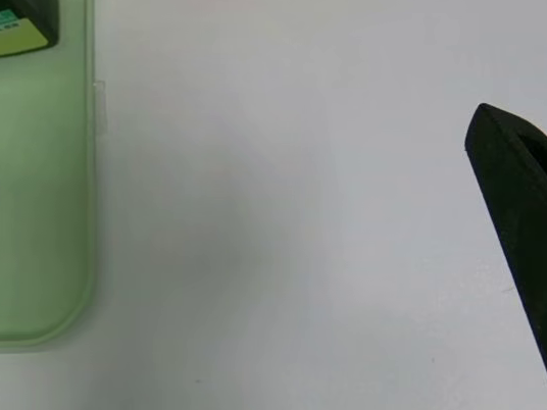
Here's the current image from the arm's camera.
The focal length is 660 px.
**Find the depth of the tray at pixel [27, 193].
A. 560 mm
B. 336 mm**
B.

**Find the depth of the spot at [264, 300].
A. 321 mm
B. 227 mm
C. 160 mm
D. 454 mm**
A.

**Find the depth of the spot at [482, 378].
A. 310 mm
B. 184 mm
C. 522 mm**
A.

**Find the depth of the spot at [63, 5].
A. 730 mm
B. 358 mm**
B.

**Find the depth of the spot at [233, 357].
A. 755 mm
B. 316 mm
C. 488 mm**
B.

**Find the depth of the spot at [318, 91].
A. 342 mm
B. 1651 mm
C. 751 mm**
A.

